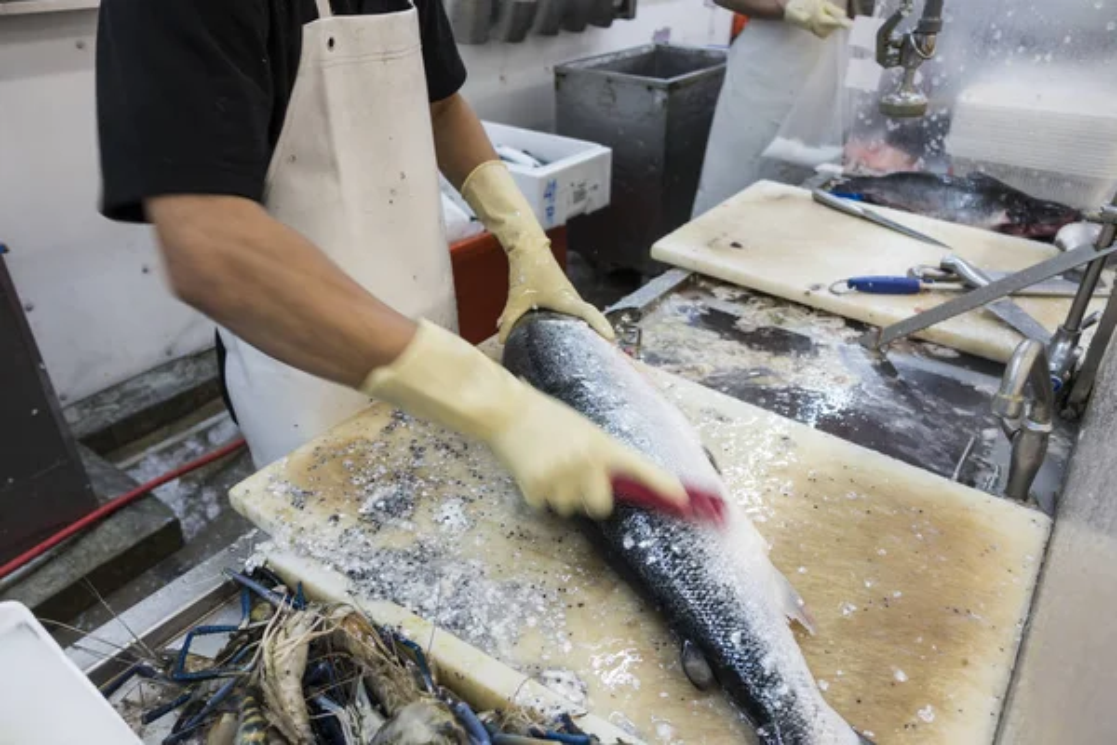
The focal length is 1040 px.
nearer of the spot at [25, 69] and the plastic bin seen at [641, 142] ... spot at [25, 69]
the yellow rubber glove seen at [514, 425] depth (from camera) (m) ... 0.97
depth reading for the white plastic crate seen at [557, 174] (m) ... 2.02
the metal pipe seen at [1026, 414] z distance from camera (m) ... 1.05
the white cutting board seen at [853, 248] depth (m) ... 1.49
